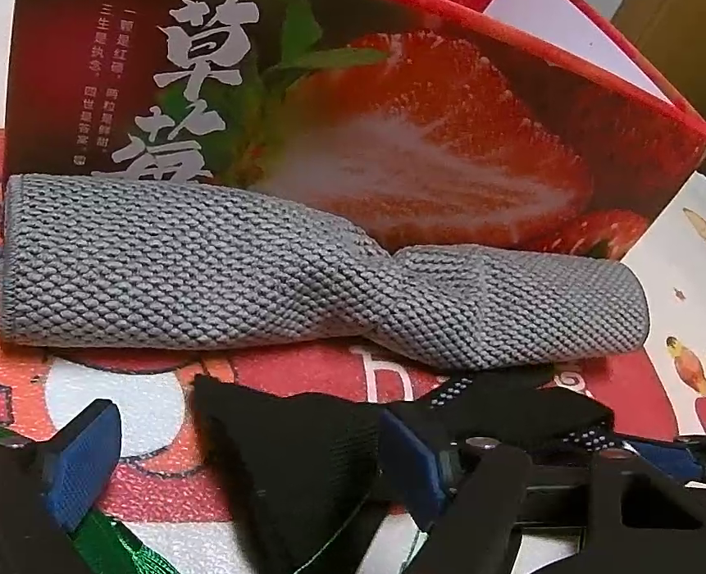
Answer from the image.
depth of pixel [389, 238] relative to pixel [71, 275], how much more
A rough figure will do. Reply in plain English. My estimate is 9 centimeters.
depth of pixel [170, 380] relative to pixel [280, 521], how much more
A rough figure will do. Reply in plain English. My estimate is 3 centimeters.
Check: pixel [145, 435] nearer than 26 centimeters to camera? Yes.
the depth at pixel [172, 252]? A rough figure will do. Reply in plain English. Looks like 19 centimeters.
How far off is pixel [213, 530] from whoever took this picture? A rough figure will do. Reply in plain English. It's about 18 centimeters away.
